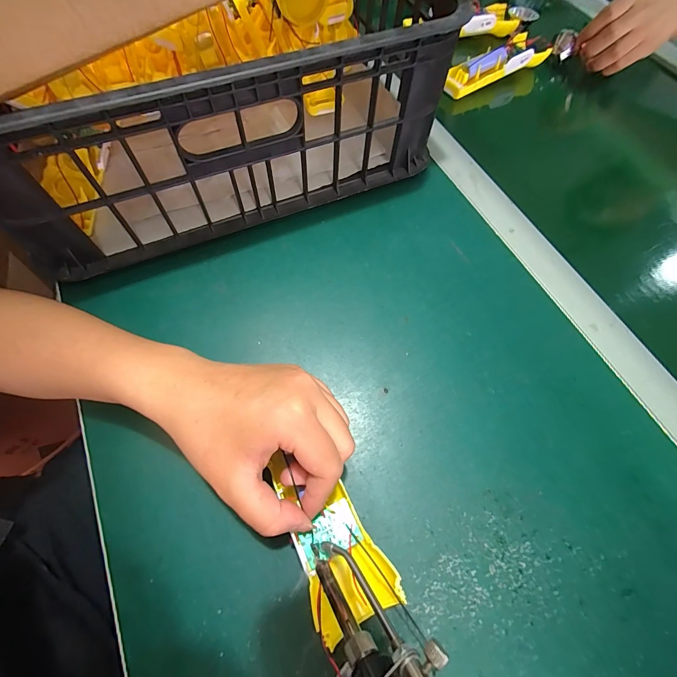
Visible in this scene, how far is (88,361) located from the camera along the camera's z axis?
0.696 feet

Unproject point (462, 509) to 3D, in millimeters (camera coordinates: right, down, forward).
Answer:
(87, 120, 244)

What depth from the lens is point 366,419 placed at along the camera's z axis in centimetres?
26.9

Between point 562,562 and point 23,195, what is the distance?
0.442 m

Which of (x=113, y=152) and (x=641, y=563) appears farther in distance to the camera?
(x=113, y=152)

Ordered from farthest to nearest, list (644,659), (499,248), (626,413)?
(499,248)
(626,413)
(644,659)

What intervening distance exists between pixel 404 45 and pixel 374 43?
26 mm

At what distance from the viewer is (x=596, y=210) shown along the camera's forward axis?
0.937 meters

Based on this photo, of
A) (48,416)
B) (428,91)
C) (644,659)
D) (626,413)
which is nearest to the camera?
(644,659)

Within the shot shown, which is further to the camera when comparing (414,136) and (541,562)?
(414,136)

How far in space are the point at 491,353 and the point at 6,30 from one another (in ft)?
1.196

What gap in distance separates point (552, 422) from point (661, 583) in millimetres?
113

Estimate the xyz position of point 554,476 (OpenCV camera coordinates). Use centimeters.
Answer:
(15.8, 10.1, 25.4)

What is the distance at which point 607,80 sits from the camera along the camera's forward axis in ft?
1.581

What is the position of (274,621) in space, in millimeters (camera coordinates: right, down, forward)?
(-39, 175, 215)

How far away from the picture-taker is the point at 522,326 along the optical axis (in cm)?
30.7

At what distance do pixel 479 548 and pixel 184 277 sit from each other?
12.57 inches

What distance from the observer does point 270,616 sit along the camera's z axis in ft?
0.707

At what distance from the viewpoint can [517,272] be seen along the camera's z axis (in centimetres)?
33.2

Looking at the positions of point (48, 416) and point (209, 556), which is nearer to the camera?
point (209, 556)

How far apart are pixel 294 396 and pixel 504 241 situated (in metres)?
0.280

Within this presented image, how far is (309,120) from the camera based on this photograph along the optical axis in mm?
383

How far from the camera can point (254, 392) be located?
18.9cm
